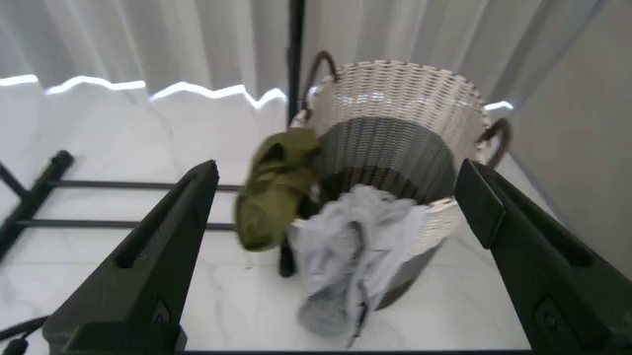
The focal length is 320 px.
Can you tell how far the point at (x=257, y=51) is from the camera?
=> Roughly 1.20 m
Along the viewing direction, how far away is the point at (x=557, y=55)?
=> Roughly 1.15 m
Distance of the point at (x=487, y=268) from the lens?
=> Roughly 0.90 m
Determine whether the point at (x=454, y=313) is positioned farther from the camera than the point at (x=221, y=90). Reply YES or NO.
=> NO
